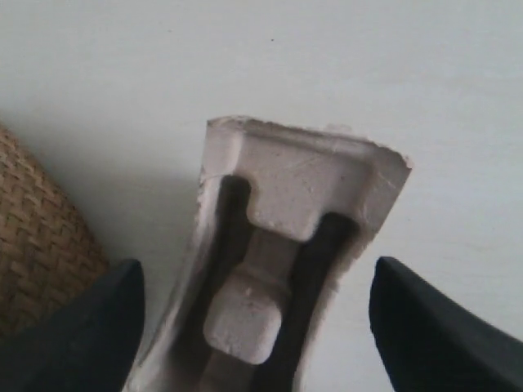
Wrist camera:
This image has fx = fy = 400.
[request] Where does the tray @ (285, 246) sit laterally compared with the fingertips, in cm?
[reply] Right 1.0 centimetres.
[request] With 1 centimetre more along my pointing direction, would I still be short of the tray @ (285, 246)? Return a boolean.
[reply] True
